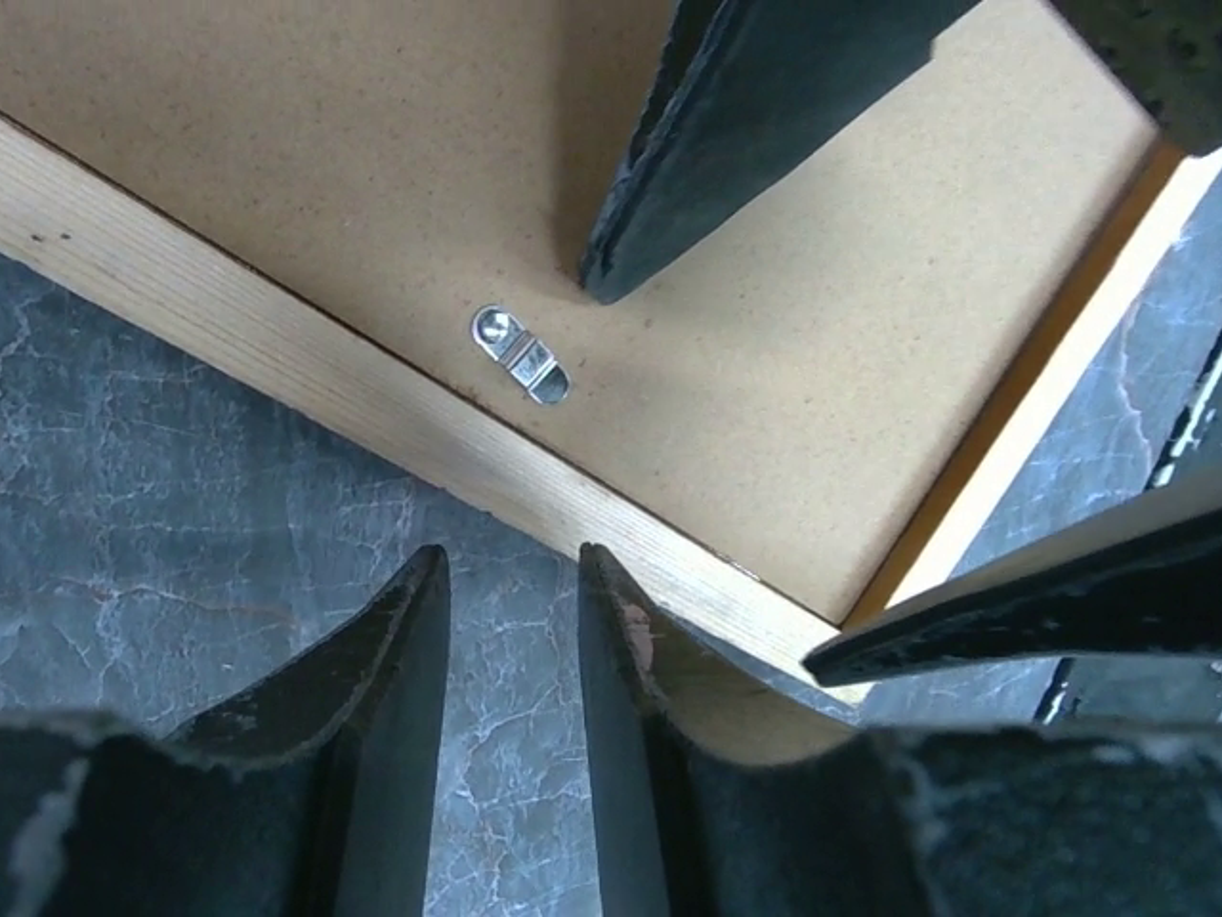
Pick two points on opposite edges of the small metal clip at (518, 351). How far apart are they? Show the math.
True size ≈ 2.3 cm
Endpoints: (479, 310), (564, 398)
Size in the image = √((564 − 479)² + (398 − 310)²) = 122 px
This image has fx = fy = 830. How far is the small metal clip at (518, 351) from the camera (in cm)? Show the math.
Distance = focal length × true size / size in the image = 830 × 2.3 / 122 = 15.6 cm
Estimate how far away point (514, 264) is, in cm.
14.2
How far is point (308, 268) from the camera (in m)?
0.13
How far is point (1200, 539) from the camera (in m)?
0.07
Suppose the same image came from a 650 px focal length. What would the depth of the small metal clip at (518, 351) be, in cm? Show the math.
Distance = focal length × true size / size in the image = 650 × 2.3 / 122 = 12.3 cm
